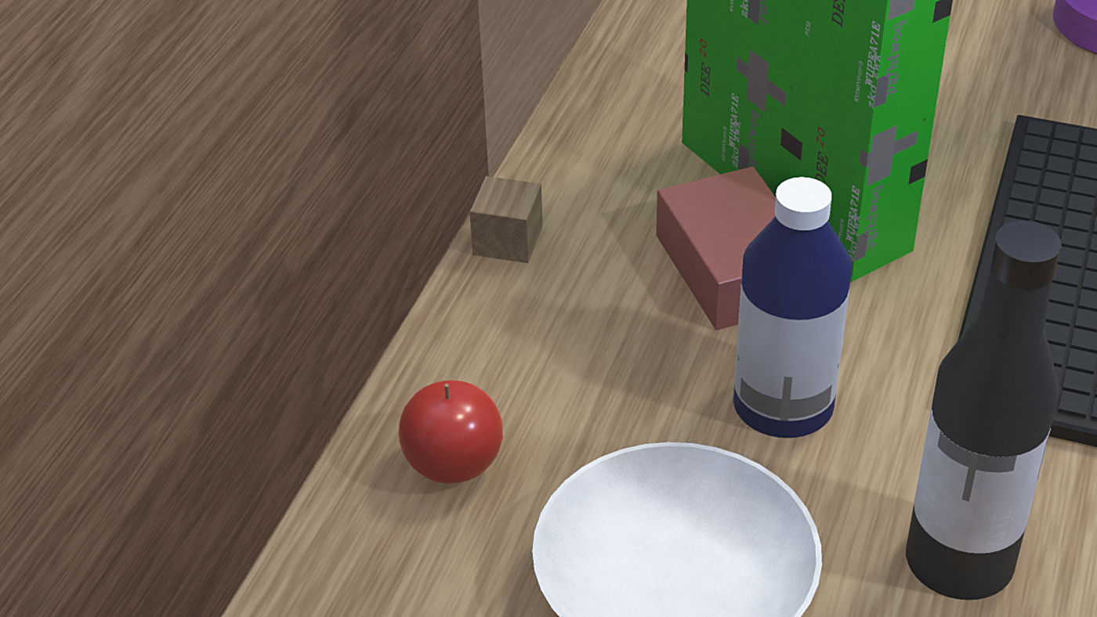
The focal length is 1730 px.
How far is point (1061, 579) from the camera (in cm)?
94.8
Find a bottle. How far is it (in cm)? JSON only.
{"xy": [989, 426], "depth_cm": 84.9}
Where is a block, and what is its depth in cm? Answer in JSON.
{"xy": [506, 219], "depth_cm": 113.1}
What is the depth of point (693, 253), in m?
1.103
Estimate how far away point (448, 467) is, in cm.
98.0
